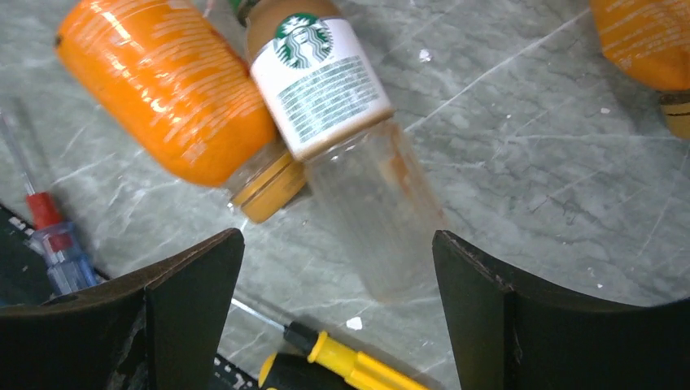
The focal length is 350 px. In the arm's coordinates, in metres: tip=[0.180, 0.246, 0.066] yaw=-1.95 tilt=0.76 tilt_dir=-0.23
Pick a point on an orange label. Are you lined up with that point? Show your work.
Orange label: pixel (643, 26)
Where the gripper would land if lowered straight down: (355, 213)
Error right in the image: about 0.124 m
Error up in the image: about 0.088 m
Image right, in the arm's axes = (cos(yaw), sin(yaw)) = (cos(-1.95), sin(-1.95)) = (-0.370, -0.929)
Image up, in the arm's axes = (-sin(yaw), cos(yaw)) = (0.929, -0.370)
Move = error right * image right + error up * image up = 0.124 * (-0.370, -0.929) + 0.088 * (0.929, -0.370) = (0.036, -0.148) m
Goal = tip + move = (0.180, 0.246) + (0.036, -0.148) = (0.216, 0.098) m
Distance to move = sqrt(0.036^2 + (-0.148)^2) = 0.152 m
Lined up (within 0.02 m)? 0.152 >= 0.02, so no
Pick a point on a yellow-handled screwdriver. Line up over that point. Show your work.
Yellow-handled screwdriver: pixel (365, 373)
Where the gripper would land if lowered straight down: (355, 213)
Error right in the image: about 0.007 m
Error up in the image: about -0.092 m
Image right, in the arm's axes = (cos(yaw), sin(yaw)) = (cos(-1.95), sin(-1.95)) = (-0.370, -0.929)
Image up, in the arm's axes = (-sin(yaw), cos(yaw)) = (0.929, -0.370)
Move = error right * image right + error up * image up = 0.007 * (-0.370, -0.929) + (-0.092) * (0.929, -0.370) = (-0.088, 0.028) m
Goal = tip + move = (0.180, 0.246) + (-0.088, 0.028) = (0.092, 0.274) m
Distance to move = sqrt((-0.088)^2 + 0.028^2) = 0.092 m
Lined up before moving (within 0.02 m)? 0.092 >= 0.02, so no
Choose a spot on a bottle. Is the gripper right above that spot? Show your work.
Bottle: pixel (142, 50)
Where the gripper would land if lowered straight down: (355, 213)
Error right in the image: about -0.079 m
Error up in the image: about 0.077 m
Image right, in the arm's axes = (cos(yaw), sin(yaw)) = (cos(-1.95), sin(-1.95)) = (-0.370, -0.929)
Image up, in the arm's axes = (-sin(yaw), cos(yaw)) = (0.929, -0.370)
Move = error right * image right + error up * image up = -0.079 * (-0.370, -0.929) + 0.077 * (0.929, -0.370) = (0.101, 0.045) m
Goal = tip + move = (0.180, 0.246) + (0.101, 0.045) = (0.281, 0.291) m
Distance to move = sqrt(0.101^2 + 0.045^2) = 0.111 m
Lined up (within 0.02 m)? 0.111 >= 0.02, so no
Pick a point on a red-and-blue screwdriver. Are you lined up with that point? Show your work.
Red-and-blue screwdriver: pixel (70, 270)
Where the gripper would land if lowered straight down: (355, 213)
Error right in the image: about -0.178 m
Error up in the image: about -0.037 m
Image right, in the arm's axes = (cos(yaw), sin(yaw)) = (cos(-1.95), sin(-1.95)) = (-0.370, -0.929)
Image up, in the arm's axes = (-sin(yaw), cos(yaw)) = (0.929, -0.370)
Move = error right * image right + error up * image up = -0.178 * (-0.370, -0.929) + (-0.037) * (0.929, -0.370) = (0.031, 0.179) m
Goal = tip + move = (0.180, 0.246) + (0.031, 0.179) = (0.211, 0.425) m
Distance to move = sqrt(0.031^2 + 0.179^2) = 0.182 m
Lined up (within 0.02 m)? 0.182 >= 0.02, so no
